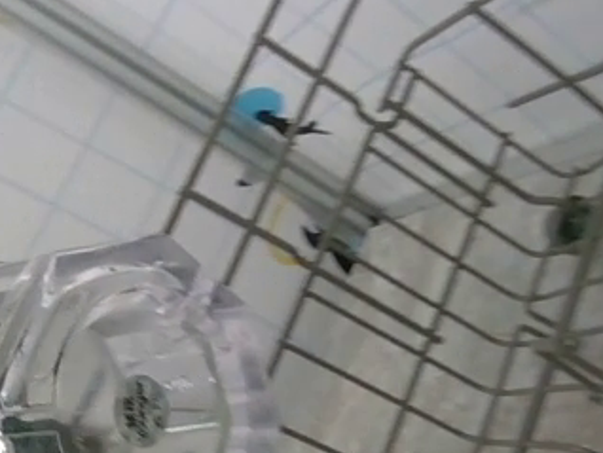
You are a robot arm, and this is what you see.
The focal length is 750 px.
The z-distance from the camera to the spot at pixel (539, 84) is 0.559 meters.
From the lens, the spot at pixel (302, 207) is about 0.808 meters away.
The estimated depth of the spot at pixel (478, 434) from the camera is 0.464 meters.
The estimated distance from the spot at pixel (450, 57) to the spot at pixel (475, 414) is 0.262 meters.
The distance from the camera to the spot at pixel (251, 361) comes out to 0.145 meters.
